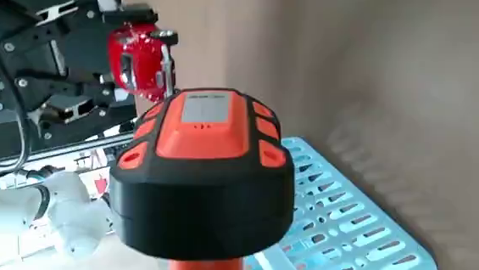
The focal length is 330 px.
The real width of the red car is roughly 60 mm.
